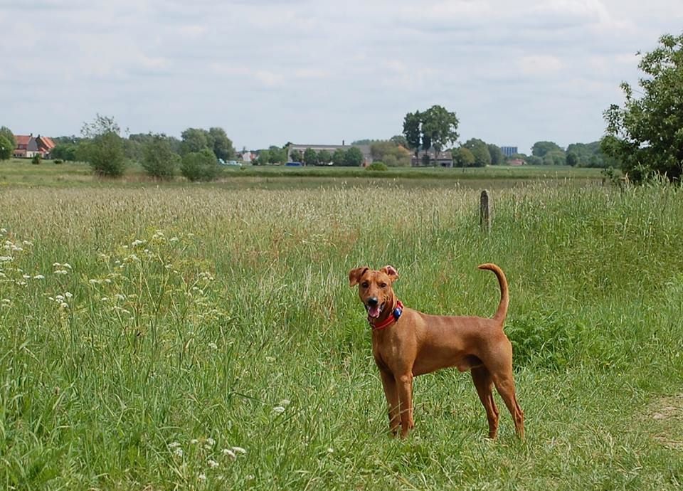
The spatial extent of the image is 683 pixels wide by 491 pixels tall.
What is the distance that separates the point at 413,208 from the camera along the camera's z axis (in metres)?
15.4

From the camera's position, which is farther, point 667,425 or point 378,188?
point 378,188

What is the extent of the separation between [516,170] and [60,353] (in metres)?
76.2

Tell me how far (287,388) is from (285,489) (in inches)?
55.2

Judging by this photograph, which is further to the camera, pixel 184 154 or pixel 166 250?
pixel 184 154

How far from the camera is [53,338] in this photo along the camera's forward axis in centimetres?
543

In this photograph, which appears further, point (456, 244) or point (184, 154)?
point (184, 154)

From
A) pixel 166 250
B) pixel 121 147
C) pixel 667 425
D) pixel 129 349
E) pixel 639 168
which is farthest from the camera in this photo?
pixel 121 147

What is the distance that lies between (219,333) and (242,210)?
798cm

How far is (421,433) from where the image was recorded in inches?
239

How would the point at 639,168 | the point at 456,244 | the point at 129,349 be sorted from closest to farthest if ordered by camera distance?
the point at 129,349, the point at 456,244, the point at 639,168

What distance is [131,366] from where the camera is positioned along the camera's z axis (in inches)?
206

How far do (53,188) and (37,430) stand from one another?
35620 millimetres

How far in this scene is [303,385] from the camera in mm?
6297

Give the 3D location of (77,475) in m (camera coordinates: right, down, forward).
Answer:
(-1.28, 1.12, 4.19)

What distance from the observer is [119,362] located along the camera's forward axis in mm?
5219

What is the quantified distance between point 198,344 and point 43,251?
5.66m

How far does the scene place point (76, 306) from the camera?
21.6 feet

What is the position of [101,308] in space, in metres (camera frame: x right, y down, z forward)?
(-1.79, 0.47, 6.39)

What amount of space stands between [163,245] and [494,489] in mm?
3949

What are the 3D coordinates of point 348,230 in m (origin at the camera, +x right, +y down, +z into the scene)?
(0.10, -0.23, 12.77)

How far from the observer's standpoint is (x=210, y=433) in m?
4.86

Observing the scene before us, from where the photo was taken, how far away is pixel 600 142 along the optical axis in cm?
2423
